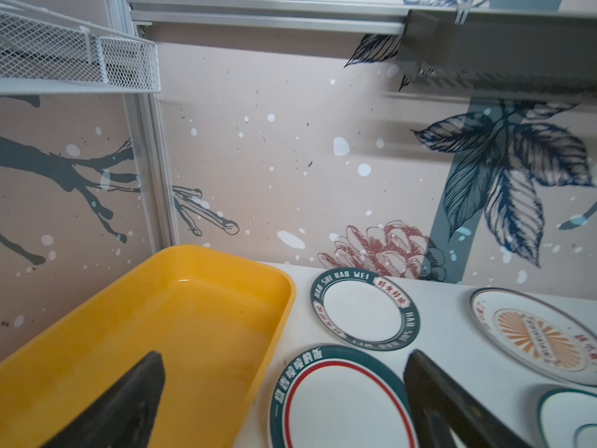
How far must the fingertips go to be at the lettered plate near (x=337, y=405)?
Roughly 0.274 m
How far must the fingertips go to be at the yellow bin near (x=200, y=305)?
Roughly 0.357 m
